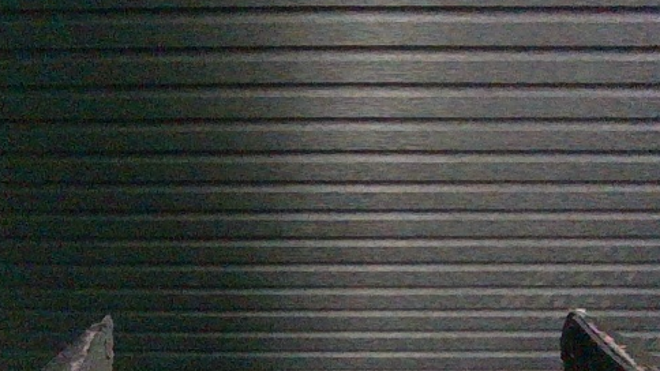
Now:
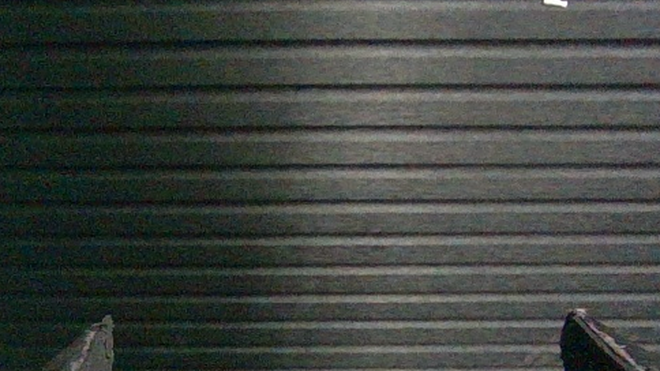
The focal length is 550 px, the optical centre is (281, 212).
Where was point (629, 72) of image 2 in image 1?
[585, 36]
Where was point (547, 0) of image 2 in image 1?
out of view
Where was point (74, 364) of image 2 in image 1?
on the gripper
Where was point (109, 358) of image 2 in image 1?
on the gripper
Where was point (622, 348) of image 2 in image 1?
on the gripper
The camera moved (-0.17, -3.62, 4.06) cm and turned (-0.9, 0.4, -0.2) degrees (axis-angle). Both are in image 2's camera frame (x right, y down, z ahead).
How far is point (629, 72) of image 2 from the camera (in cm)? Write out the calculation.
In image 1: (585, 36)
Lens distortion: small
Without the rotation = (585, 36) rotated by (0.9, -0.4, 0.2) degrees = (582, 28)
Disparity in x = 582 - 629 = -47 px
Pixels from centre = 582 - 281 = 301 px
Depth = (focal length × move right - pixels from centre × move ahead) / disparity = (550 × (-0.17) - 301 × 4.06) / (-47) = (-93.5 - 1222.06) / (-47) = -1315.56 / (-47) = 28.0 cm
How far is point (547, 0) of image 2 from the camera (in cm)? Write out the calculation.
In image 1: out of view, so can't triangulate
Estimated depth ≈ 26.3 cm
